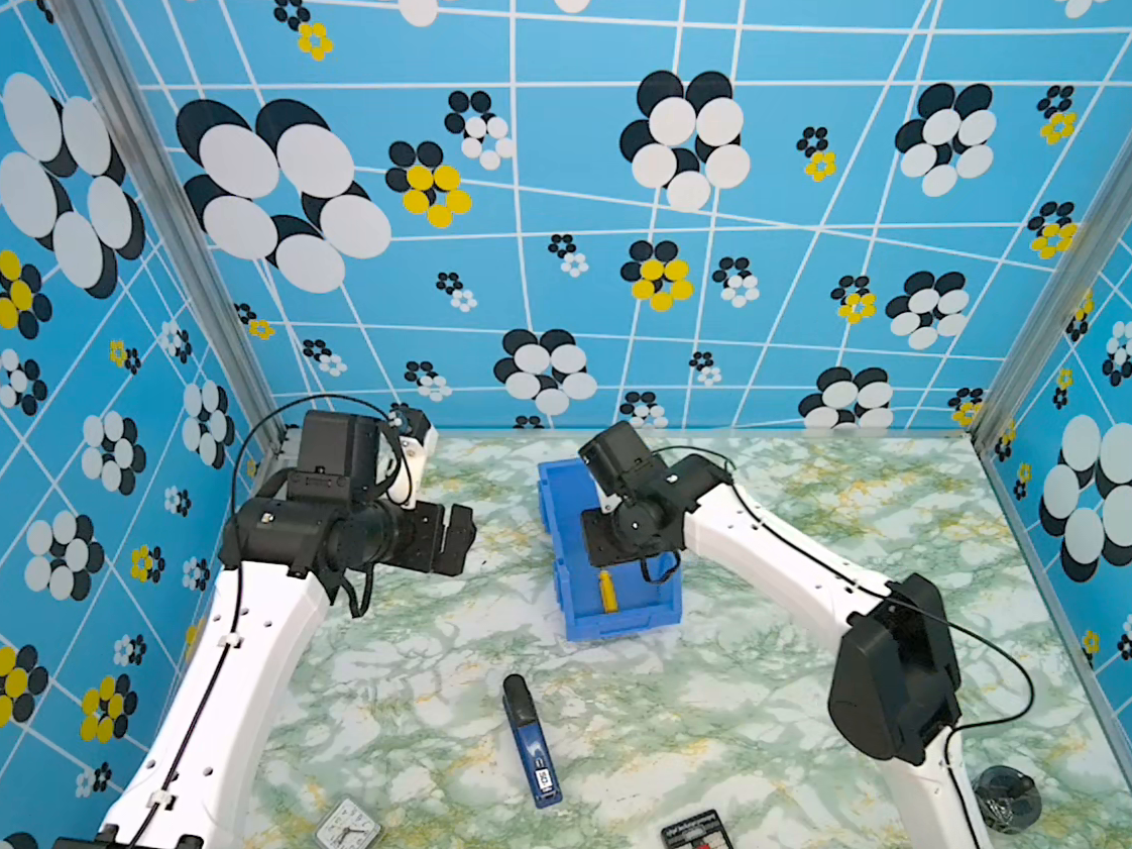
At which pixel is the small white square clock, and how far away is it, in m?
(347, 832), 0.815 m
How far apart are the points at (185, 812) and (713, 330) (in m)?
0.924
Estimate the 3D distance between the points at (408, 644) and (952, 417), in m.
0.949
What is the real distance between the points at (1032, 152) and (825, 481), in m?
0.499
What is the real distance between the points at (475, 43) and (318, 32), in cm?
17.3
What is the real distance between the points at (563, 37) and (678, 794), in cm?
86.5
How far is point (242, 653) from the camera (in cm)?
46.2
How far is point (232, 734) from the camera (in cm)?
43.7
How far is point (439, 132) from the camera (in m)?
0.895
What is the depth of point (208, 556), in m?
1.091
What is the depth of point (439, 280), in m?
1.053
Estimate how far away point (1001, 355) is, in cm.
113.8
